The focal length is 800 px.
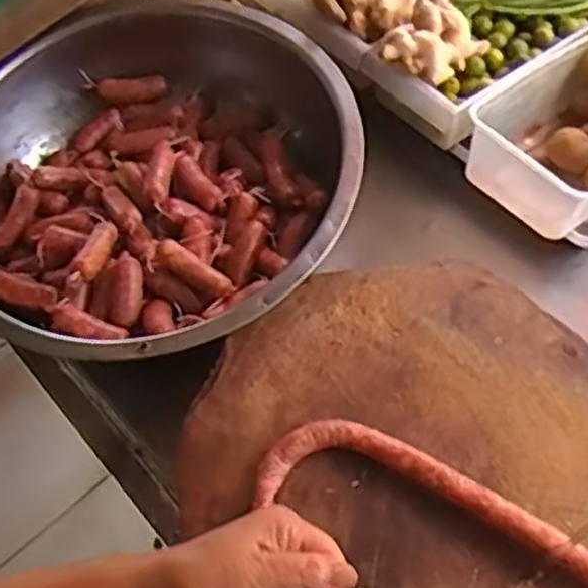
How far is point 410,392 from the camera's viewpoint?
70.4 centimetres

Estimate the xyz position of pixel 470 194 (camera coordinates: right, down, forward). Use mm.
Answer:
(191, -107, 878)

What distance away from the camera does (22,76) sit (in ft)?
3.054

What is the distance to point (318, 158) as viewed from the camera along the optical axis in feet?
2.789

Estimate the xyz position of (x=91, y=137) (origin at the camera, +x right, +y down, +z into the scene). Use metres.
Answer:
(-0.231, -0.179, 0.917)

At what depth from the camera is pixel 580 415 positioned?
2.248ft

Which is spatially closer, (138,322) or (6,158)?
(138,322)

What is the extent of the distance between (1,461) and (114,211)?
923 mm

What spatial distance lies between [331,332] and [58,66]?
48.7cm

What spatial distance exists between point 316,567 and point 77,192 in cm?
56.6

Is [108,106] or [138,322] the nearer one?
[138,322]

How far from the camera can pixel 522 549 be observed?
60.6 cm

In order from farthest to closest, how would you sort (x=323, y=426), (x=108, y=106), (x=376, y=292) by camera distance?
(x=108, y=106)
(x=376, y=292)
(x=323, y=426)

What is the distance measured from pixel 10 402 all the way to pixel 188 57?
0.850m

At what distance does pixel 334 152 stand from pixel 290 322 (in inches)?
7.98

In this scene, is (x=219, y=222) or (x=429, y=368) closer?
(x=429, y=368)

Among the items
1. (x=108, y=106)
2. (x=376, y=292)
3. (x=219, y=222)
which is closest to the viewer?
(x=376, y=292)

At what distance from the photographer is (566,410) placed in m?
0.688

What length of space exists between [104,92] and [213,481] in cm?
49.2

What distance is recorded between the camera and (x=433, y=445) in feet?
2.239

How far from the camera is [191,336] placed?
0.718 metres

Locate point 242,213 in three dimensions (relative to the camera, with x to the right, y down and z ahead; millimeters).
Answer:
(-53, -83, 837)

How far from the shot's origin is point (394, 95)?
33.37 inches
